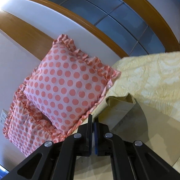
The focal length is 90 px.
- the spot at pixel <58, 46> vs the pants seen at <151, 131> nearer camera: The pants seen at <151, 131>.
- camera proximity the spot at pixel <109, 17> vs the spot at pixel <90, 122>: The spot at pixel <90, 122>.
- distance from the spot at pixel <131, 25> to the pants seen at <151, 131>: 141.1 cm.
- depth of the spot at pixel <63, 102>: 42.5 cm.
